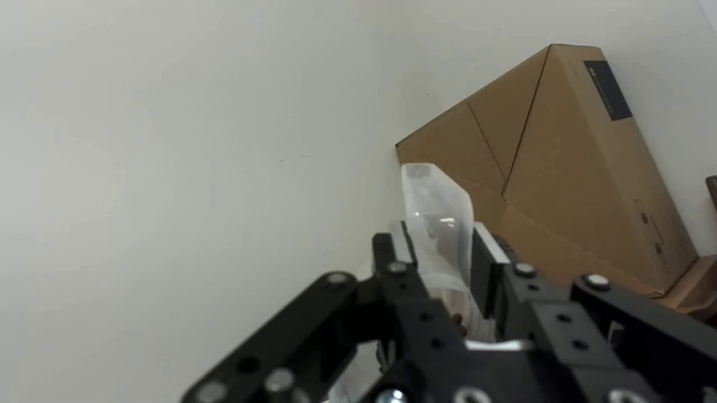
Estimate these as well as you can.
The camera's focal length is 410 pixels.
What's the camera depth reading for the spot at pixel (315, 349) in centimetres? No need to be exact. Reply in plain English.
The camera is 10 centimeters from the spot at pixel (315, 349).
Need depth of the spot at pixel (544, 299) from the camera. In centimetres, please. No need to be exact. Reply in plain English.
About 11 centimeters from the camera.
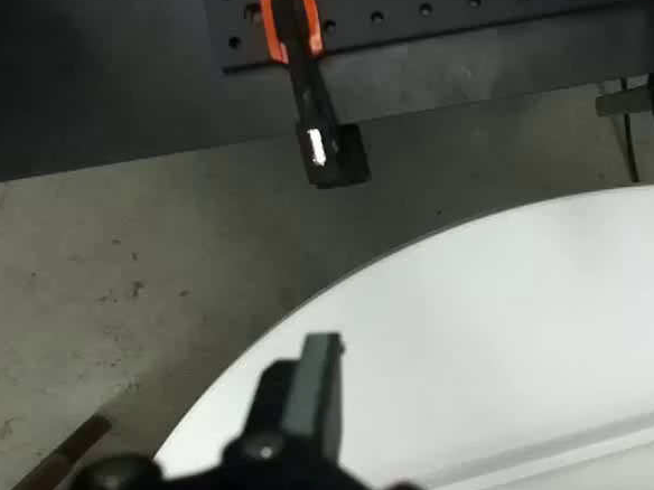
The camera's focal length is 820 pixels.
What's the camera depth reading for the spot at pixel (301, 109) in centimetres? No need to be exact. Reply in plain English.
The camera is 45 centimeters from the spot at pixel (301, 109).
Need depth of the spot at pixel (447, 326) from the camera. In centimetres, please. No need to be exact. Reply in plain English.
About 56 centimeters from the camera.
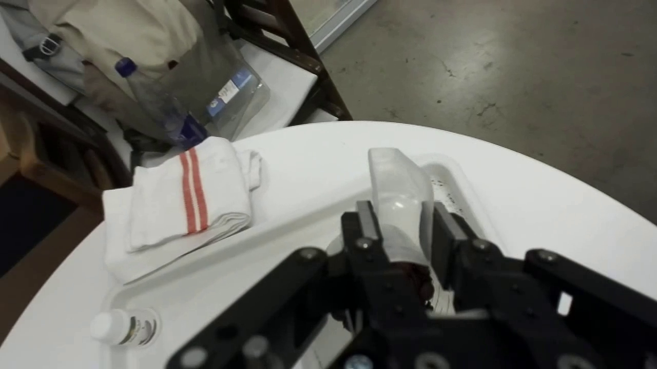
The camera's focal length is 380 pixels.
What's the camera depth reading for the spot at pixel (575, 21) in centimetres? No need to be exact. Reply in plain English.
The camera is 136 centimeters from the spot at pixel (575, 21).
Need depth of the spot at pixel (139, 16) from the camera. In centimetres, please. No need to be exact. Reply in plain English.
About 79 centimeters from the camera.
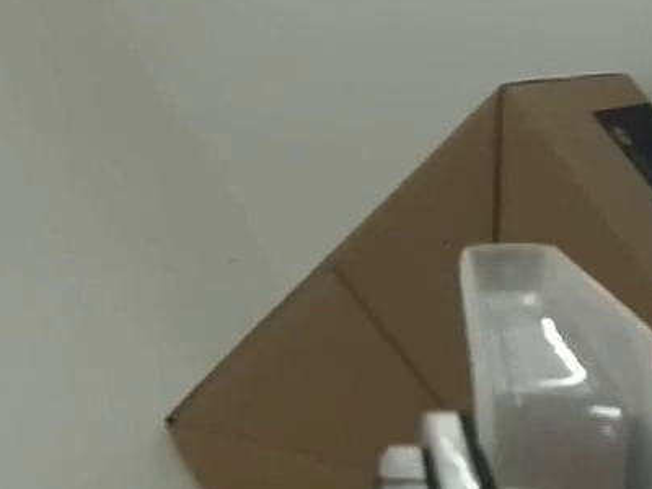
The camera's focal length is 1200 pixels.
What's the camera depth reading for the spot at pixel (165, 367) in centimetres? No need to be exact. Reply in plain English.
The camera is 121 centimeters from the spot at pixel (165, 367).
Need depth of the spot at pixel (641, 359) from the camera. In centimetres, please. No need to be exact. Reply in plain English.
About 17 centimeters from the camera.
